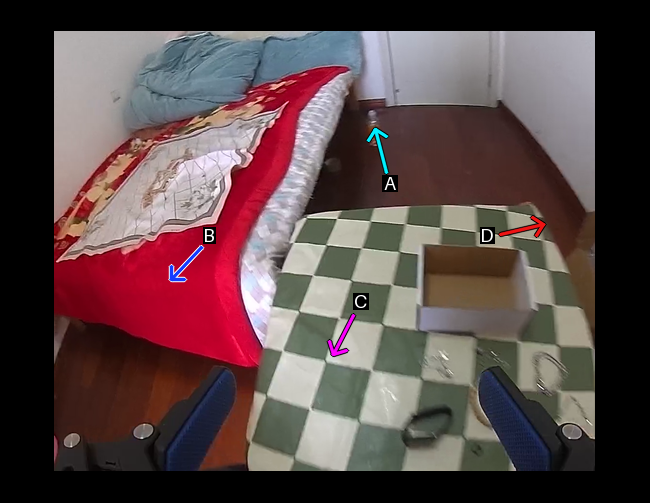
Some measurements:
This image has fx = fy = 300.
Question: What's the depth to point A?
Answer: The camera is 170.7 cm from point A.

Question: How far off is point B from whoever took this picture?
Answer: Point B sits about 61.4 cm away.

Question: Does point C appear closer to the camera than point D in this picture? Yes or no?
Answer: yes

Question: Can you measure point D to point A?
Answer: Somewhere around 137.5 cm.

